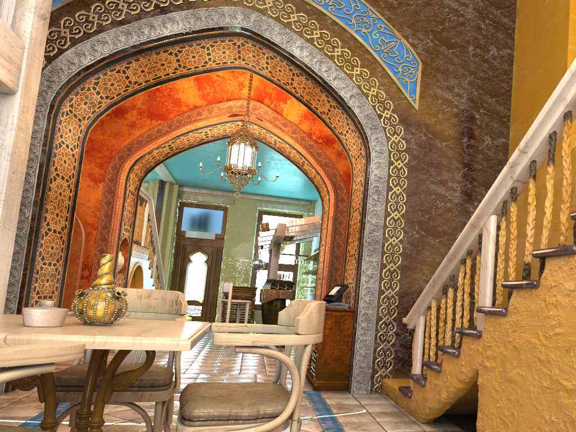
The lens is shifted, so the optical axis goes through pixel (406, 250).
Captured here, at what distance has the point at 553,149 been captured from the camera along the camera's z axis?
315cm

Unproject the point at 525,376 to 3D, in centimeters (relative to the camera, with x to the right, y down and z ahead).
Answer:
(79, 80, 305)

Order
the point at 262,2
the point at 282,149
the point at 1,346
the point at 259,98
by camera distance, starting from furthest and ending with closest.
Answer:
the point at 282,149 > the point at 259,98 > the point at 262,2 > the point at 1,346

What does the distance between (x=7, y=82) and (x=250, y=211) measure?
13399 millimetres

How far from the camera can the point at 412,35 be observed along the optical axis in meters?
6.62

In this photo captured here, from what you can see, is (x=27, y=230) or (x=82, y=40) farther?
(x=82, y=40)

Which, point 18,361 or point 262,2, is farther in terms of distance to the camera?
point 262,2

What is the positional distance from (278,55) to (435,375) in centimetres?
454

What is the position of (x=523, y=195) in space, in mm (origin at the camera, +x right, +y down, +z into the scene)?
(1602, -736, 6422)

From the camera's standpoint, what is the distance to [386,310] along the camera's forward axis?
6.23 meters

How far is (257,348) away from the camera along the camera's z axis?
2241 millimetres

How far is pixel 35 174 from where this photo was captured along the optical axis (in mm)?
5079

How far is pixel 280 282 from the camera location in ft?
34.2

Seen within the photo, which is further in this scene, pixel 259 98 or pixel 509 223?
pixel 259 98

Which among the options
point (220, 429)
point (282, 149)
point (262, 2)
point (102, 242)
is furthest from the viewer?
point (282, 149)

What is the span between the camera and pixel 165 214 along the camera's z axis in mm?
15044

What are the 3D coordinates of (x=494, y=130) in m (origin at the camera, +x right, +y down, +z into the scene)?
(1.29, -1.72, 6.91)

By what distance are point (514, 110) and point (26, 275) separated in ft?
20.6

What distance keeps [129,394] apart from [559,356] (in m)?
2.48

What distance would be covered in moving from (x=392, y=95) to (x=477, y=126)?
1295 millimetres

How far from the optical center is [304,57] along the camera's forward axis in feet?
19.8

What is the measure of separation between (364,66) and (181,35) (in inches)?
88.2

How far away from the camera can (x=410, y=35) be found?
21.7 feet
